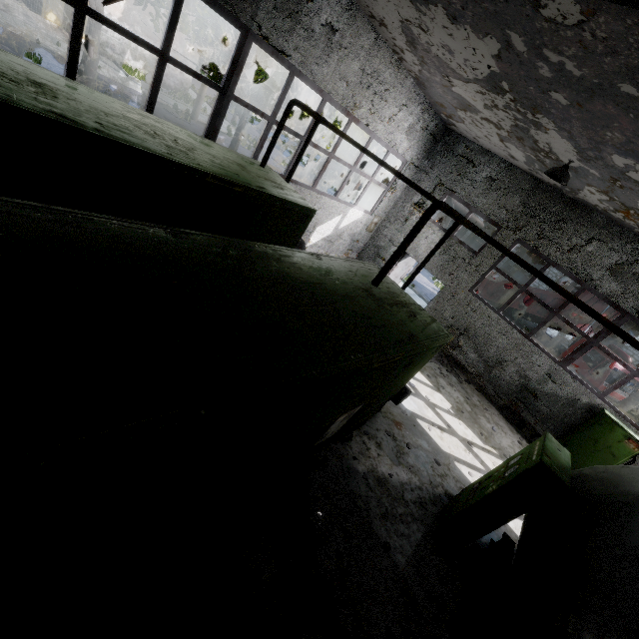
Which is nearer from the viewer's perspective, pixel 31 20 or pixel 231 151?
pixel 231 151

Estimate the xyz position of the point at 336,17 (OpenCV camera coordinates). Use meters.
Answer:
(0.40, -6.98, 7.38)

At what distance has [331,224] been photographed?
12.7 meters

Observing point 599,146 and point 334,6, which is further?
point 334,6

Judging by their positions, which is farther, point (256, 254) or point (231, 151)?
point (231, 151)

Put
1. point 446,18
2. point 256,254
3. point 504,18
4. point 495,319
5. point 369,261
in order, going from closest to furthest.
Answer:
point 256,254, point 504,18, point 446,18, point 495,319, point 369,261

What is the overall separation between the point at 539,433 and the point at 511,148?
9684mm

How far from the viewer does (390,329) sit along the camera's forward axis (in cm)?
414

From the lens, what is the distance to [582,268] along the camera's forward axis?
411 inches

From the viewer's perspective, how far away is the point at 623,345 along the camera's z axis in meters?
27.3

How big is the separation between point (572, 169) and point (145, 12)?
2831 cm

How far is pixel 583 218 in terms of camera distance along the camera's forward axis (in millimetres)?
10352

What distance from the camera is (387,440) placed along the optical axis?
7262mm

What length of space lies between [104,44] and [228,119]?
10.8 meters

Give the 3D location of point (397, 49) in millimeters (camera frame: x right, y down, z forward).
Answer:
(2081, -7172, 8484)

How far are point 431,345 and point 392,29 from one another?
771 centimetres

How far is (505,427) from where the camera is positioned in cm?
1124

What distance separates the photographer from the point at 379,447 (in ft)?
22.8

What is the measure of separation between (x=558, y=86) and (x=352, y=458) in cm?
739

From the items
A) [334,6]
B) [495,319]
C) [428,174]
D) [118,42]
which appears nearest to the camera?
[334,6]

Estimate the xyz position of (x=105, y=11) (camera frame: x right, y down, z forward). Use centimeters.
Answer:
(-1375, -1978, 2052)

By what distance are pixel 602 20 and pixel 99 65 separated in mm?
24956

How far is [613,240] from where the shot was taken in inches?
391
